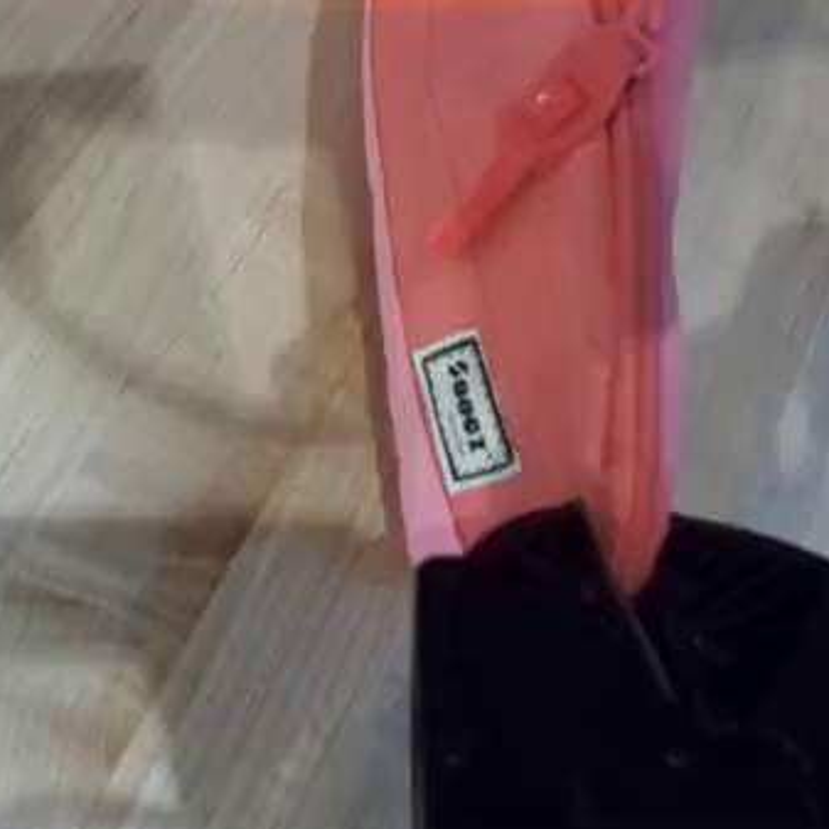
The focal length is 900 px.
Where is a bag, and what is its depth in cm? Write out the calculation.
Pixel: (527, 94)
Edges: (380, 296), (672, 296)
Span in pixels = 672 - 380 = 292 px
Physical span ~ 6.7 cm
Distance = focal length * physical span / span in pixels = 900 * 6.7 / 292 = 20.7 cm
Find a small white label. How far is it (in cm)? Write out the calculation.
Pixel: (478, 456)
Edges: (441, 343), (485, 482)
Span in pixels = sqrt((485 - 441)**2 + (482 - 343)**2) = 146 px
Physical span ~ 3.4 cm
Distance = focal length * physical span / span in pixels = 900 * 3.4 / 146 = 21.0 cm
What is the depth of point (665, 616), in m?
0.17
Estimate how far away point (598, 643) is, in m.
0.14
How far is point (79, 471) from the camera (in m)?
0.23
